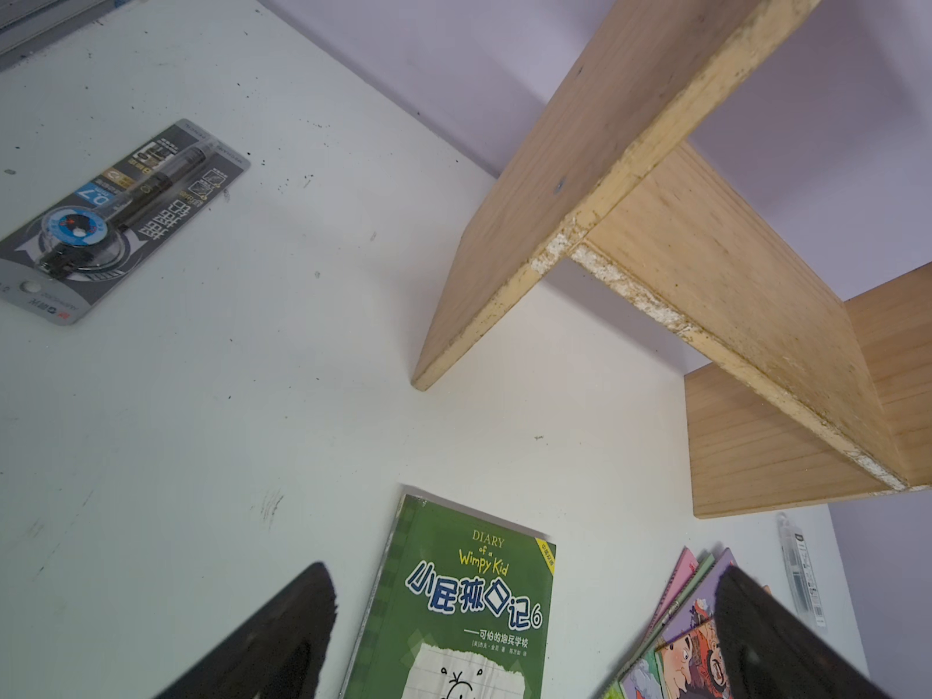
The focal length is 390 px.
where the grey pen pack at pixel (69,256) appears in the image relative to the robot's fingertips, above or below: Above.
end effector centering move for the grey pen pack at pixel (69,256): Left 29.1 cm and up 3.0 cm.
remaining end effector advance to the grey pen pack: 18.9 cm.
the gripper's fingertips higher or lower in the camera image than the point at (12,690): Higher.
